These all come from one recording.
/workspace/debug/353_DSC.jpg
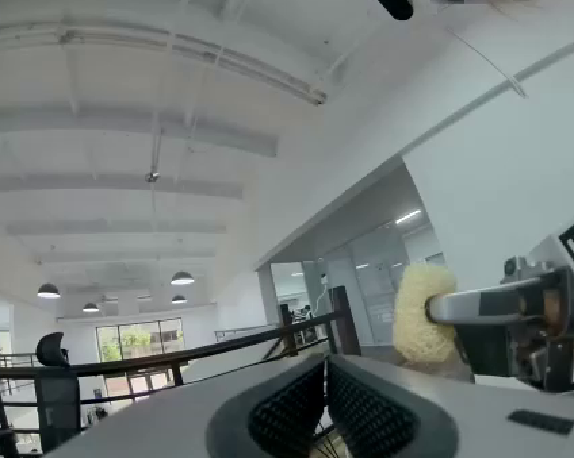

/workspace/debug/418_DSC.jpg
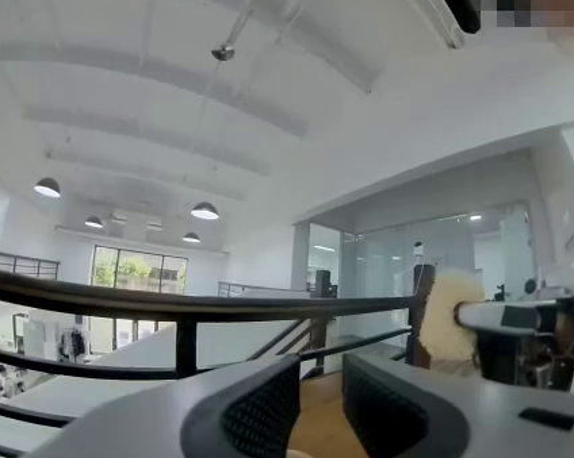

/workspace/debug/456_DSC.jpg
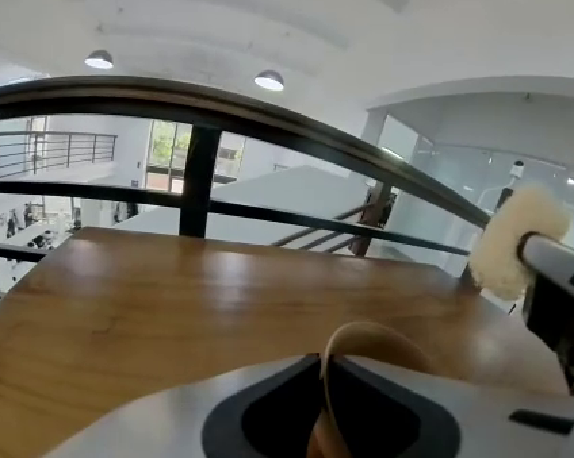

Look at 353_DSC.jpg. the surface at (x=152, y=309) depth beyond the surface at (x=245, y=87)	13 feet
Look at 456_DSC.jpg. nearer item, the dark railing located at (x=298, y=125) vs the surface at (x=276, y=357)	the surface at (x=276, y=357)
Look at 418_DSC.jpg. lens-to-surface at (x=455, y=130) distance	5 feet
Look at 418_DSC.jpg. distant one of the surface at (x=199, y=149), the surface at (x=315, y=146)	the surface at (x=199, y=149)
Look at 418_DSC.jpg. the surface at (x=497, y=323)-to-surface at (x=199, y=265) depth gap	22 feet
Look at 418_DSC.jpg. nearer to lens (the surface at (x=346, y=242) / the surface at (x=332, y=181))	the surface at (x=332, y=181)
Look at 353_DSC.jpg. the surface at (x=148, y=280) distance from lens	22 feet
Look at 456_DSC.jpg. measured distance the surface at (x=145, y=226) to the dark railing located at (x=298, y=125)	6 feet
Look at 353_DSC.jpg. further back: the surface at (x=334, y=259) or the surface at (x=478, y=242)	the surface at (x=334, y=259)
